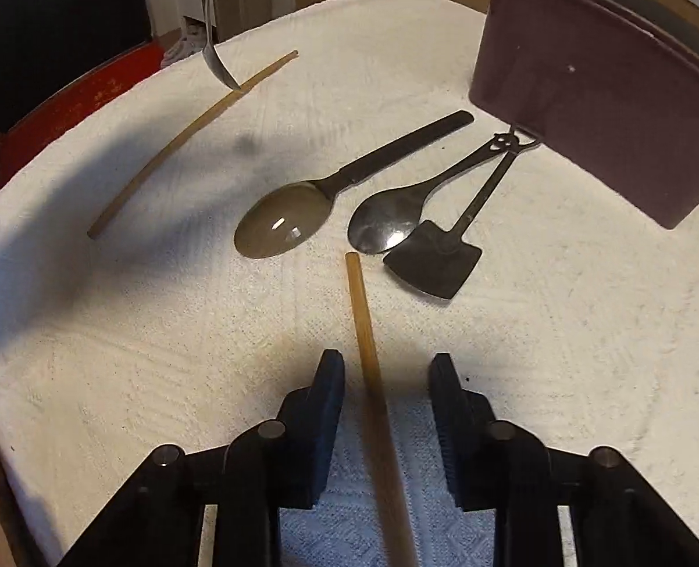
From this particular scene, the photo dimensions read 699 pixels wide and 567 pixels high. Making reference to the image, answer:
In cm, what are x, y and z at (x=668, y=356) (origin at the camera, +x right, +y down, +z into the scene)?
(15.8, 4.0, 12.4)

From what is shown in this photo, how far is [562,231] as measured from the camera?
6.37 inches

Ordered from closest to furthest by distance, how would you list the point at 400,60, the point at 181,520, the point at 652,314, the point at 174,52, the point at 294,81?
the point at 181,520 < the point at 652,314 < the point at 294,81 < the point at 400,60 < the point at 174,52

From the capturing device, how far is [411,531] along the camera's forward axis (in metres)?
0.098

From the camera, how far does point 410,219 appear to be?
157mm

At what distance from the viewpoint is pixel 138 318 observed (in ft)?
0.447

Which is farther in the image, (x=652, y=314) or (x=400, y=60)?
(x=400, y=60)

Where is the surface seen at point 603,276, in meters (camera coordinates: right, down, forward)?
(0.127, -0.002, 0.148)

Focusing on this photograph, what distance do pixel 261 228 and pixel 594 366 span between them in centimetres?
15.9

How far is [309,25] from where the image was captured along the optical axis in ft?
0.914

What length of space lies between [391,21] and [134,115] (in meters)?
0.258

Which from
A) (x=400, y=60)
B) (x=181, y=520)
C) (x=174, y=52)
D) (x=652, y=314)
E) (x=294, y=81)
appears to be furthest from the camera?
(x=174, y=52)

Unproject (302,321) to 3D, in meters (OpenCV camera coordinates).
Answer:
(-0.018, 0.015, 0.137)

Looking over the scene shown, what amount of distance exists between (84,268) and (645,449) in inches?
11.03

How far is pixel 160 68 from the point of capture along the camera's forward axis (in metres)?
1.193

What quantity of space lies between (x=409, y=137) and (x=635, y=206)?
15.6 cm

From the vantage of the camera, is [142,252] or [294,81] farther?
[294,81]

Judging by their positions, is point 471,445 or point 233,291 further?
point 233,291

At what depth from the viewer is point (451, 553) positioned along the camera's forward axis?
0.305ft

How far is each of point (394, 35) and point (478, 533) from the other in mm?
363

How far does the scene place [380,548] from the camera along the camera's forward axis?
96 millimetres

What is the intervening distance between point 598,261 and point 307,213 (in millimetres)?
148

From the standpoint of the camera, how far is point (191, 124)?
0.201 metres
